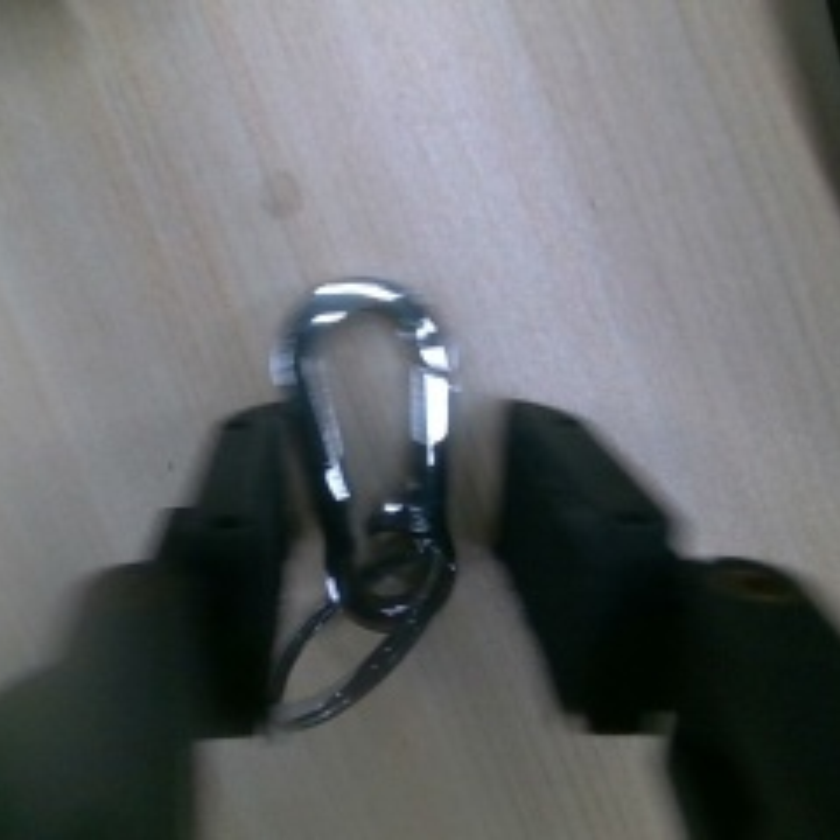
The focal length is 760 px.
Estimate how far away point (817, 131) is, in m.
0.104
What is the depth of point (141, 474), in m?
0.111
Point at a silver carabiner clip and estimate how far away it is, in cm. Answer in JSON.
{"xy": [407, 533], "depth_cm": 11.0}
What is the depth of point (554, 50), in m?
0.104
